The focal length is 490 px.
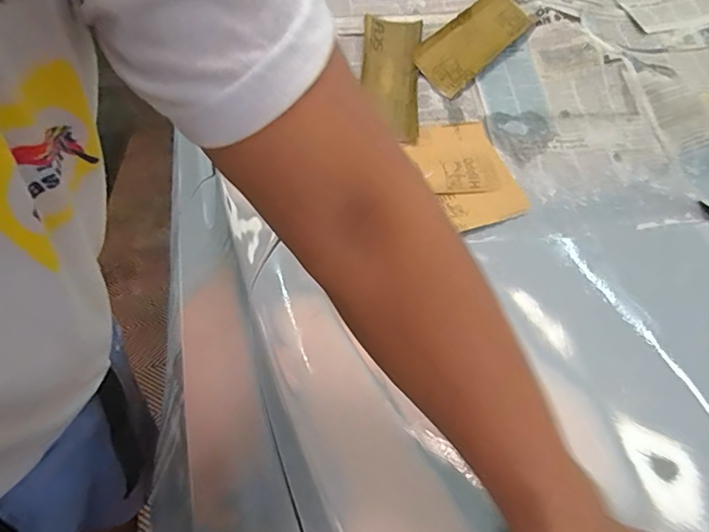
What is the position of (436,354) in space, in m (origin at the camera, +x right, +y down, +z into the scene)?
(0.045, 0.048, 0.265)

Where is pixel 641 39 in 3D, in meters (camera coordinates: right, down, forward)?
(0.494, -0.388, 0.812)

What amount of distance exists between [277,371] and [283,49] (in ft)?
0.996

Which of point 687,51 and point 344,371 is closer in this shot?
point 344,371

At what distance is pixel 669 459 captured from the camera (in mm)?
375

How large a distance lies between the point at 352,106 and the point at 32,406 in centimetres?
29.4

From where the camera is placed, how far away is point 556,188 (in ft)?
2.131

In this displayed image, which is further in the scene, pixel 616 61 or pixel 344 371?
pixel 616 61

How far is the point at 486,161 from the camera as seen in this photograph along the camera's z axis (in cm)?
66.7

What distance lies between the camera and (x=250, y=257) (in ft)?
1.801

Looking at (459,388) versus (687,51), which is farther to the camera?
(687,51)

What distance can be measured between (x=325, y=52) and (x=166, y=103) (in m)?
0.075

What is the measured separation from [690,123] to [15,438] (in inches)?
33.69

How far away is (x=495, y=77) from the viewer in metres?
0.736

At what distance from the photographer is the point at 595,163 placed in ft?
2.208

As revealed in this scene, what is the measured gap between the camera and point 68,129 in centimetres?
26.1

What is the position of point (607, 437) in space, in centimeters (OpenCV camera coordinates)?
(21.0, 14.2, 39.2)

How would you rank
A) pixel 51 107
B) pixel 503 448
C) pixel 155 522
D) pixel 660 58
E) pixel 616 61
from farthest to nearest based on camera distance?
pixel 660 58, pixel 616 61, pixel 155 522, pixel 503 448, pixel 51 107

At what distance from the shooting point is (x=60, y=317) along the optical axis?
329 millimetres

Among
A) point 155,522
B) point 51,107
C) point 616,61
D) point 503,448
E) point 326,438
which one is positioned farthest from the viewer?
point 616,61

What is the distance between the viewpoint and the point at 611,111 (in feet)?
2.344

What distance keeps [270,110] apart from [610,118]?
26.07 inches

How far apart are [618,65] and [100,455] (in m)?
0.892
